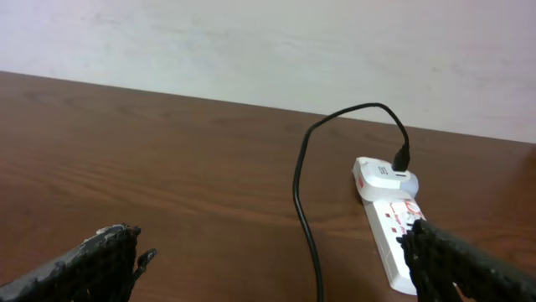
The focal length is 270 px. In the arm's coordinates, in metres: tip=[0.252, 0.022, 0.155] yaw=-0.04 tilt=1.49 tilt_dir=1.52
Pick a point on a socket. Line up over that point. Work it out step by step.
Socket: pixel (389, 220)
Spot straight below the gripper: below the picture
Offset right in the picture: about 0.154 m
Offset up in the picture: about 0.168 m
Picture right, in the arm's axes = (cos(yaw), sin(yaw)) = (cos(-0.04), sin(-0.04)) = (0.999, -0.040)
Picture up, in the arm's axes = (-sin(yaw), cos(yaw)) = (0.040, 0.999)
Move = offset right * picture right + offset up * picture up = 0.154 * (0.999, -0.040) + 0.168 * (0.040, 0.999) = (0.161, 0.162) m
Target = tip + move = (0.252, 0.022) + (0.161, 0.162) = (0.413, 0.184) m
Distance to move = sqrt(0.161^2 + 0.162^2) = 0.228 m
Already lined up (within 0.02 m)? 0.228 >= 0.02, so no
